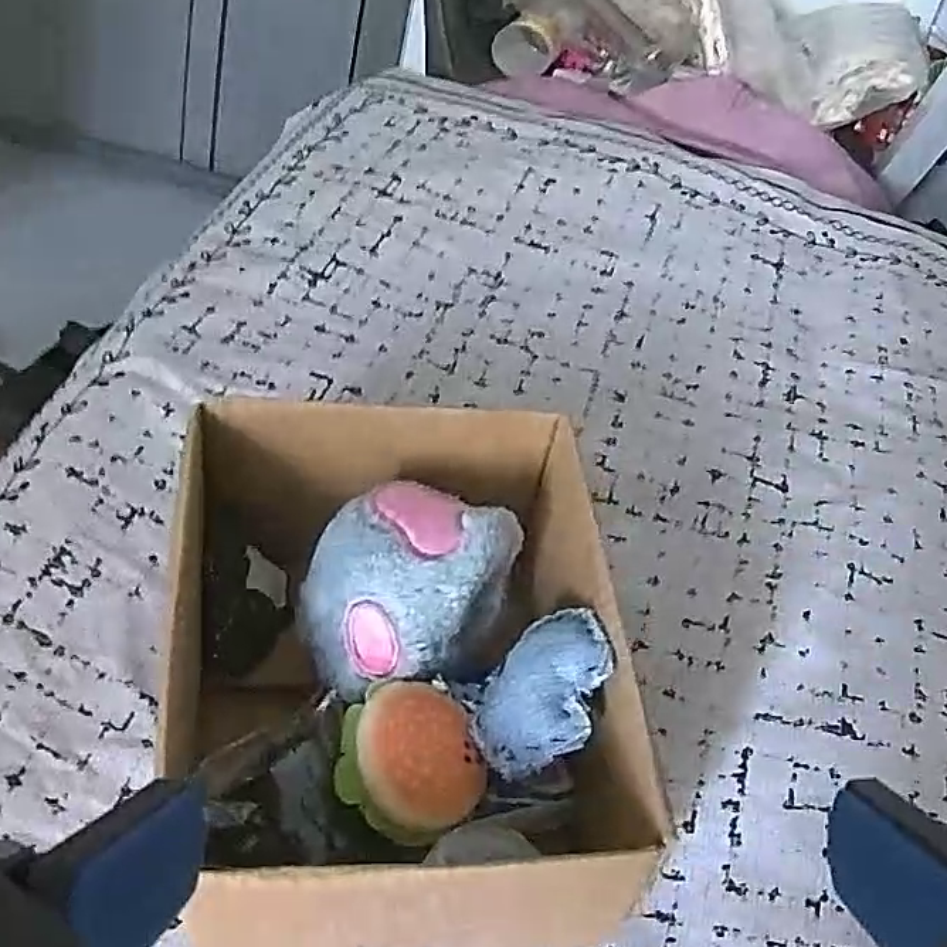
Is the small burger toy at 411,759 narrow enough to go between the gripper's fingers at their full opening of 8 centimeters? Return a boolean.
true

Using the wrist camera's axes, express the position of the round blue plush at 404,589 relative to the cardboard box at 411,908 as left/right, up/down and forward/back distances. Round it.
left 1 centimeter, up 9 centimeters, forward 7 centimeters

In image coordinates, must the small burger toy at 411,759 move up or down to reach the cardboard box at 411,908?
down

